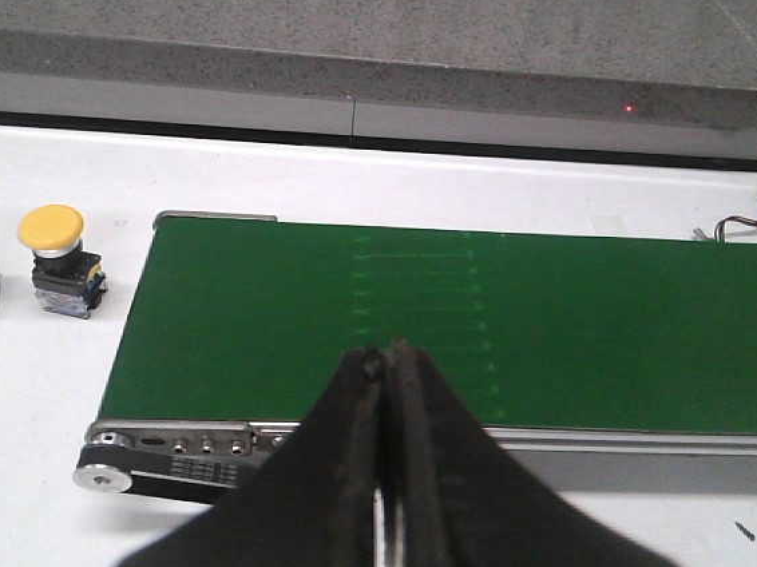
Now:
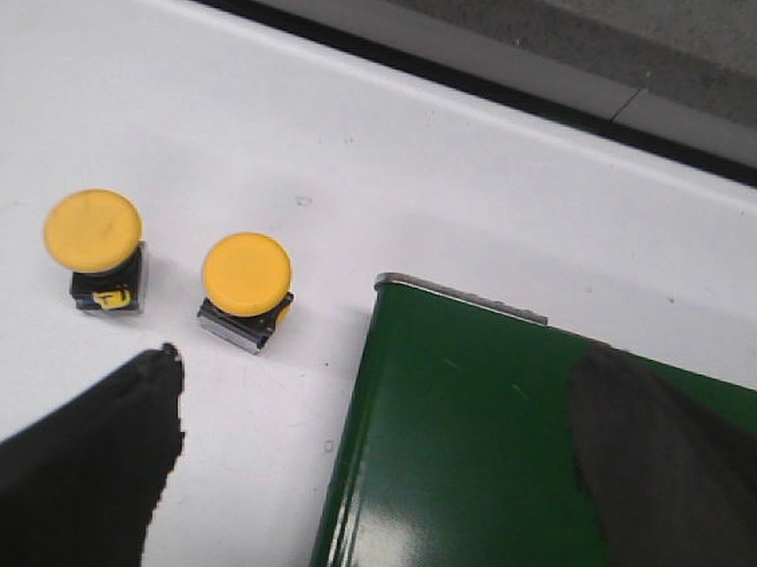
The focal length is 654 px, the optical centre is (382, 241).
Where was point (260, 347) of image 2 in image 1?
[88, 308]
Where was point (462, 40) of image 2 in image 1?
[220, 100]
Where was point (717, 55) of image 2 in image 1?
[375, 56]
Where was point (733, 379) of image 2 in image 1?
hidden
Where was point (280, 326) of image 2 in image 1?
[105, 297]
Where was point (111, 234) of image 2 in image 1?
out of view
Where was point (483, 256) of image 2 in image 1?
hidden
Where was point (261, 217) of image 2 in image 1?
[87, 237]
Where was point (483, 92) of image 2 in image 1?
[256, 138]
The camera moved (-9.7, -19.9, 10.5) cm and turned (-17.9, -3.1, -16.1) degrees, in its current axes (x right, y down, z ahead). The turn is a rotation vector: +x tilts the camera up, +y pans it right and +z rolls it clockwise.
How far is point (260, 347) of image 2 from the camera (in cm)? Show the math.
Same point in image 1: (88, 308)
Lens distortion: small
Without the rotation = (88, 308) rotated by (17.9, 3.1, 16.1) degrees = (142, 23)
Parallax in y = 23 - 347 = -324 px
Pixels from centre = 23 - 241 = -218 px
Depth = (focal length * move down - pixels from centre * move ahead) / parallax = (654 * (-19.9) - (-218) * 10.5) / (-324) = (-13014.6 - (-2289)) / (-324) = -10725.6 / (-324) = 33.1 cm
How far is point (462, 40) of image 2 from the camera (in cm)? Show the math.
Same point in image 1: (220, 100)
Lens distortion: small
Without the rotation = (220, 100) rotated by (17.9, 3.1, 16.1) degrees = (319, -174)
Parallax in y = -174 - 40 = -214 px
Pixels from centre = -174 - 241 = -415 px
Depth = (focal length * move down - pixels from centre * move ahead) / parallax = (654 * (-19.9) - (-415) * 10.5) / (-214) = (-13014.6 - (-4357.5)) / (-214) = -8657.1 / (-214) = 40.5 cm
